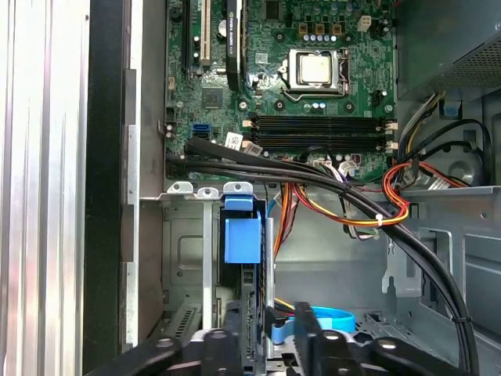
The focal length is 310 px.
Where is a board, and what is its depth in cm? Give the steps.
Pixel: (270, 39)
Endpoints: (166, 77), (393, 77)
Size in pixels = 393 - 166 = 227 px
Actual size ≈ 24.5 cm
Distance from the camera = focal length * actual size / size in pixels = 310 * 24.5 / 227 = 33.5 cm
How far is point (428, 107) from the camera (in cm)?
32.0
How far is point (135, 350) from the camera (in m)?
0.100
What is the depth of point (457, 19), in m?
0.249
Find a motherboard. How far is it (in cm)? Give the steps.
Pixel: (272, 78)
Endpoints: (165, 90), (393, 90)
Size in pixels = 393 - 165 = 228 px
Actual size ≈ 24.5 cm
Distance from the camera = focal length * actual size / size in pixels = 310 * 24.5 / 228 = 33.3 cm
